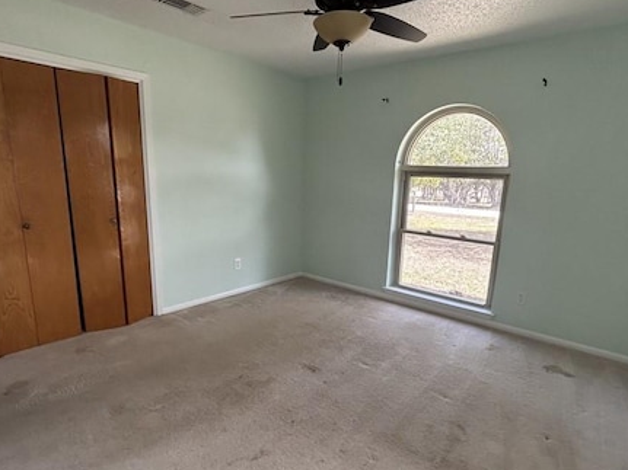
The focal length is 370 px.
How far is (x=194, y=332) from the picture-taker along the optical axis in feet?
10.8

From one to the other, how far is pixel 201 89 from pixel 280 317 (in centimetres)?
238

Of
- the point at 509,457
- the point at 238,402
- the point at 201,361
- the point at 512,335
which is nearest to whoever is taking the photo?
the point at 509,457

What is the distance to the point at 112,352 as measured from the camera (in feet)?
9.49

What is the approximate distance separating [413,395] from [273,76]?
3.70 meters

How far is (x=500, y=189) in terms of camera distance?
3.49 m

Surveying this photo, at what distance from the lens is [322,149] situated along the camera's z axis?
4.74 metres

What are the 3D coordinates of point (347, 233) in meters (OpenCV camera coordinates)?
(0.42, 0.00, 4.63)

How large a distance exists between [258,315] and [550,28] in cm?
347

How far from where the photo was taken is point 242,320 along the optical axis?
3.59 metres

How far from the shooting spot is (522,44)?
3218mm

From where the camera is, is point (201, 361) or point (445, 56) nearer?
point (201, 361)

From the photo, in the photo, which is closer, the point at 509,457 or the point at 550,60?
the point at 509,457

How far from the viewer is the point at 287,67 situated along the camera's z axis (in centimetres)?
431

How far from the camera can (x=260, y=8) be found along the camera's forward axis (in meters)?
2.74

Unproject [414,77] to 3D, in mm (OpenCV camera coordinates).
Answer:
(1027, -1584, 3858)

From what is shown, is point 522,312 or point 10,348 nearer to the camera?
point 10,348

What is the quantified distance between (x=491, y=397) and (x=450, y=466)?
773 mm

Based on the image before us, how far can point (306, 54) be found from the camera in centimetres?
378

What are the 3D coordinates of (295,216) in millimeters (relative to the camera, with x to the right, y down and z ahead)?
(-248, -238, 5018)

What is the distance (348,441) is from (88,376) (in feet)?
6.13

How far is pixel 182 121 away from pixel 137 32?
761 millimetres

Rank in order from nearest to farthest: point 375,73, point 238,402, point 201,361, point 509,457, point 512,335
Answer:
point 509,457
point 238,402
point 201,361
point 512,335
point 375,73
